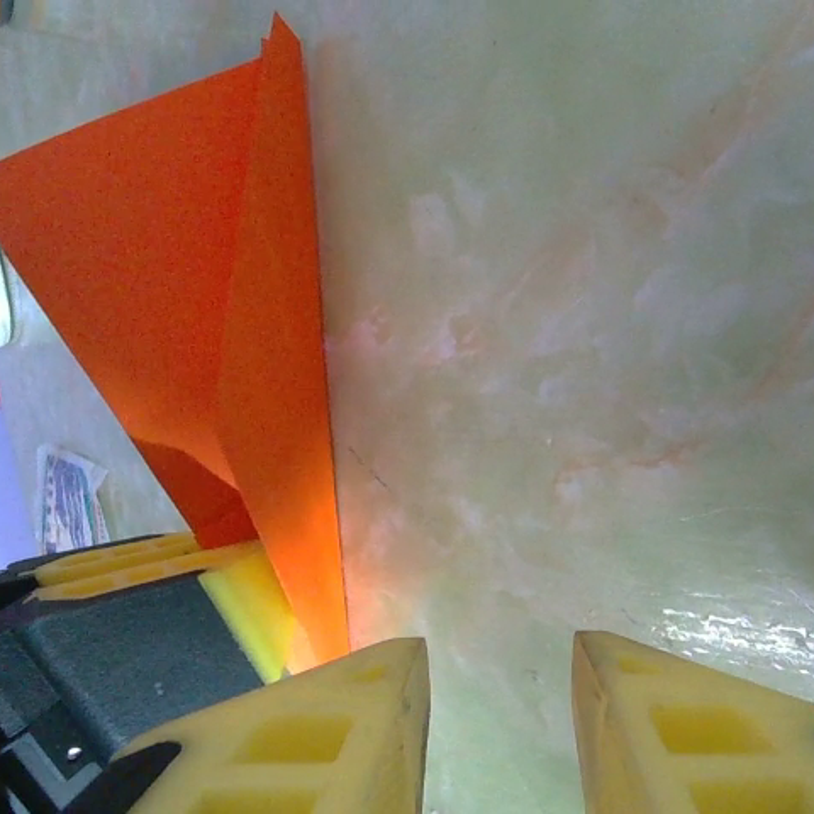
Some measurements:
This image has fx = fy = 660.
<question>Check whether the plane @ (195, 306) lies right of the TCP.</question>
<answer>no</answer>
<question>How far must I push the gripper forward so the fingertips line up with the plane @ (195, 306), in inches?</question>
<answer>4.6 inches</answer>
